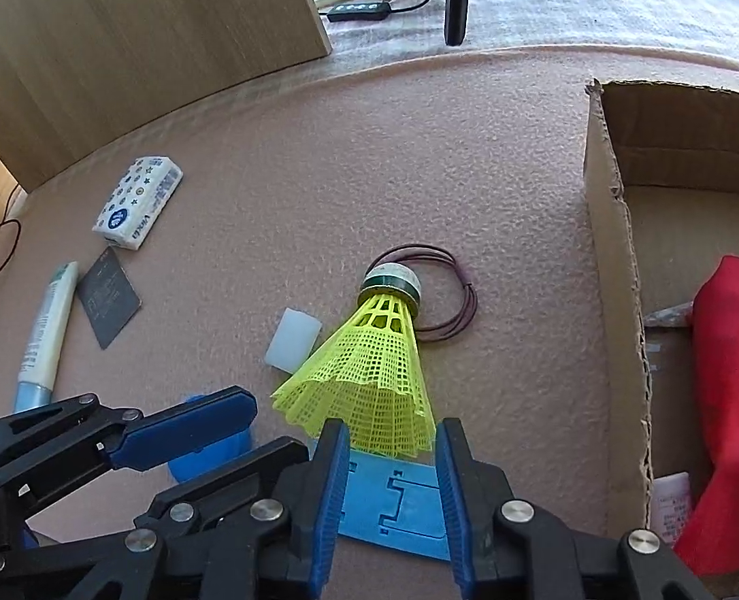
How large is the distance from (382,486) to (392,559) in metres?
0.033

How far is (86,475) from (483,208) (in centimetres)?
21.9

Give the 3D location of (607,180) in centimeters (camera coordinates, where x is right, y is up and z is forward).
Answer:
(8.5, 4.4, 12.9)

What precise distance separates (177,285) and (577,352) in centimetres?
24.4

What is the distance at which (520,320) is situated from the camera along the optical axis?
0.181m

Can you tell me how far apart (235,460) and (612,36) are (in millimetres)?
389

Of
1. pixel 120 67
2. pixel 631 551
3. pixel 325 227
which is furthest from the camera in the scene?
pixel 120 67

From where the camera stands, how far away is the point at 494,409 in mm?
167

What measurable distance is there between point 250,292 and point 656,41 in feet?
1.235

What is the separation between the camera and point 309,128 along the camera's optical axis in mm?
296

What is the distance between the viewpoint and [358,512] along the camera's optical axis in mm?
157

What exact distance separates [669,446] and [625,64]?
271mm

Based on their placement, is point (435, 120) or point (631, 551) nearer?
point (631, 551)

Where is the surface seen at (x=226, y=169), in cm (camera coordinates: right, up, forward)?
(-11.3, 10.3, 30.8)

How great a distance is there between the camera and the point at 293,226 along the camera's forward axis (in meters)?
0.253

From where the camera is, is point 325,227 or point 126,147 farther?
point 126,147

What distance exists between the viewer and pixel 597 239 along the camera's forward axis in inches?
6.86

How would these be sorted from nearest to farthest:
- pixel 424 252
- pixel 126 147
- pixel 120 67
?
pixel 424 252 < pixel 120 67 < pixel 126 147

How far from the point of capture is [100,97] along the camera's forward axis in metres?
0.382

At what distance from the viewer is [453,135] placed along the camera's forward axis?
0.249 m

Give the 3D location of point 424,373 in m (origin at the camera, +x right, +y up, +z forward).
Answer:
(0.024, -0.032, 0.184)

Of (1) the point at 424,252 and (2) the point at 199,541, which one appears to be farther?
(1) the point at 424,252

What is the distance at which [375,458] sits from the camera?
0.166 metres
